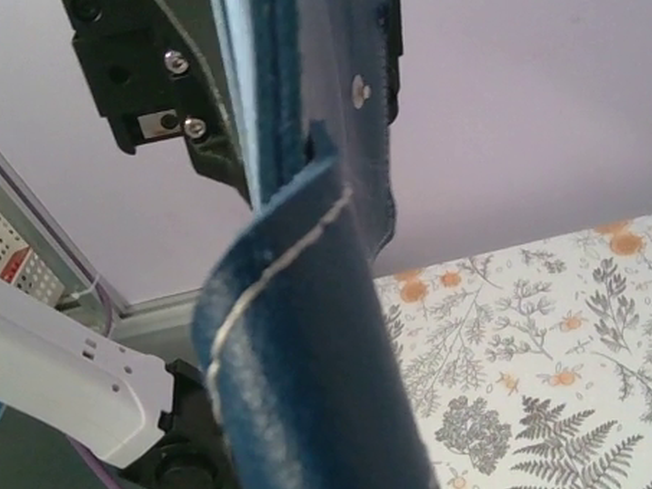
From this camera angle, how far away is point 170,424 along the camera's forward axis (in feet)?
1.315

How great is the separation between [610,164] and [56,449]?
641mm

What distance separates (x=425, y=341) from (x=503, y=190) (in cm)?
17.6

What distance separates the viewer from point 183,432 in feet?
1.319

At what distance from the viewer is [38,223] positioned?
2.353 ft

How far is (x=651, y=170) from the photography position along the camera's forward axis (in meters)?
0.600

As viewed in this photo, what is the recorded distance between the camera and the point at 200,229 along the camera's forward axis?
2.359ft

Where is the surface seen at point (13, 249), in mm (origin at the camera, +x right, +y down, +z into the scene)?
(-551, 9, 1075)

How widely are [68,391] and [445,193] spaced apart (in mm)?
412

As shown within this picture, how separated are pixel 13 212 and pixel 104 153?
142 millimetres

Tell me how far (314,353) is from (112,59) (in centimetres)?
15.9

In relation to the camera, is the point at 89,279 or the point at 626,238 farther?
the point at 89,279

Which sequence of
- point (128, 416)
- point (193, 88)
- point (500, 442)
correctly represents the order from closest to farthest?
point (193, 88), point (128, 416), point (500, 442)

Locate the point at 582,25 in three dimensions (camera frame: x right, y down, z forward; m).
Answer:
(0.215, -0.184, 0.526)

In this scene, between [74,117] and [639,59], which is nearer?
[639,59]

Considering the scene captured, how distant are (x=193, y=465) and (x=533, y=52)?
436mm

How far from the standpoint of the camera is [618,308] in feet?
1.721

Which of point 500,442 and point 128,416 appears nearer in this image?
point 128,416

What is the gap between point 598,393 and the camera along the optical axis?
1.554 ft

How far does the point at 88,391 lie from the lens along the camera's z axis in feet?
1.226

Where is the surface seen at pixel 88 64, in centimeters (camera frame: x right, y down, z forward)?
(-7.3, -5.6, 19.0)

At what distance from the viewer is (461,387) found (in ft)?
1.726

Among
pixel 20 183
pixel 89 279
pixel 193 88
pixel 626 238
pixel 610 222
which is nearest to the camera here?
pixel 193 88
